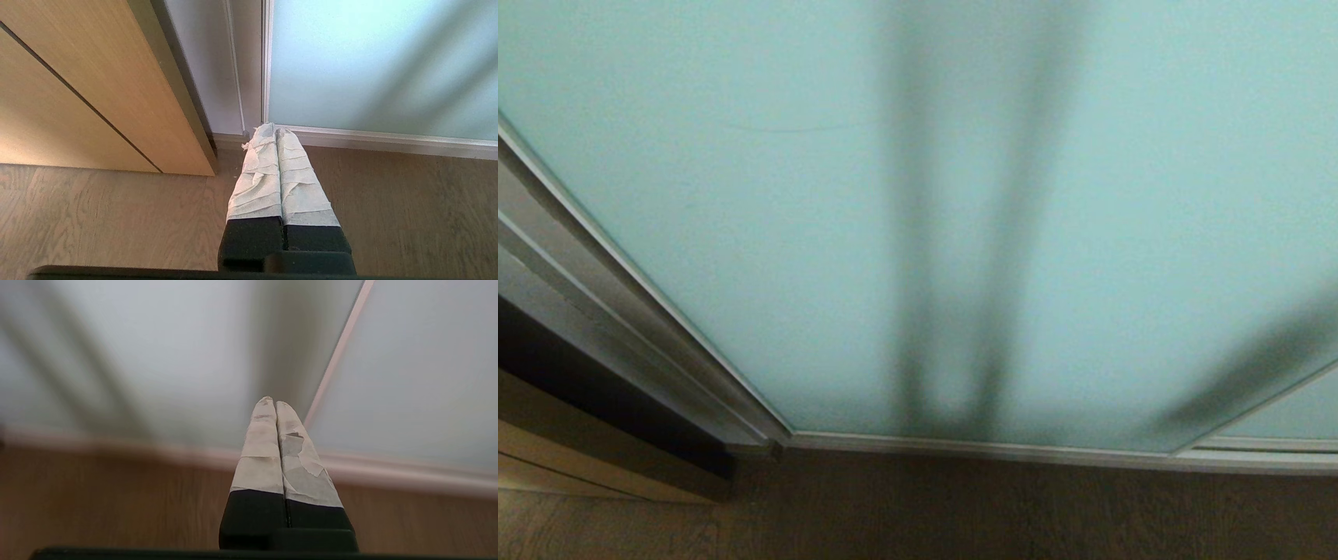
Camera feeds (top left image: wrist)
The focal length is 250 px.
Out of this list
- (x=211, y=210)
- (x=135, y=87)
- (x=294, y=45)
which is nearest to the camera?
(x=135, y=87)

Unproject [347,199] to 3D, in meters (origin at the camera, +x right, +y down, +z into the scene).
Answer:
(0.269, 0.155, 0.696)

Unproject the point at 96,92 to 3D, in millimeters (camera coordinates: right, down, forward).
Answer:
(-221, -73, 359)

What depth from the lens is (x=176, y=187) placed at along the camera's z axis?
709mm

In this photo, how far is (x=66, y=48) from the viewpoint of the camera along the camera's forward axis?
0.281 meters

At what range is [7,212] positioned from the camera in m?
0.685

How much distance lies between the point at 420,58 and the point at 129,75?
0.470 metres

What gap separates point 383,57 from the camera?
443 millimetres

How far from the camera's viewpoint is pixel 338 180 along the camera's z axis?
2.361 ft

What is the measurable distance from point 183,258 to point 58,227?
35.3 centimetres

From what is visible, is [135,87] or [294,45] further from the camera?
[294,45]

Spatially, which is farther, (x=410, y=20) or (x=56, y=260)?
(x=56, y=260)

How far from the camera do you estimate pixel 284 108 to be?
2.037 ft

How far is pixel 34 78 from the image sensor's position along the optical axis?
335mm

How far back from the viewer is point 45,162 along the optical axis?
27.58 inches

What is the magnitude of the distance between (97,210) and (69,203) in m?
0.089

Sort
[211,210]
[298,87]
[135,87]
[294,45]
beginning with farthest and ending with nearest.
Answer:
[211,210] → [298,87] → [294,45] → [135,87]

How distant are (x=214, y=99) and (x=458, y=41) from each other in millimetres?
443

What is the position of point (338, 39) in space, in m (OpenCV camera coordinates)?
(0.144, -0.171, 0.415)

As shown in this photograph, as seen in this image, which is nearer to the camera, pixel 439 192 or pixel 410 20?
pixel 410 20

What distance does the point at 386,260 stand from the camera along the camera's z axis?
24.61 inches

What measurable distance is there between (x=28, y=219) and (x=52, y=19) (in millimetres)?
680

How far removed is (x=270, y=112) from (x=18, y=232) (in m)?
0.738
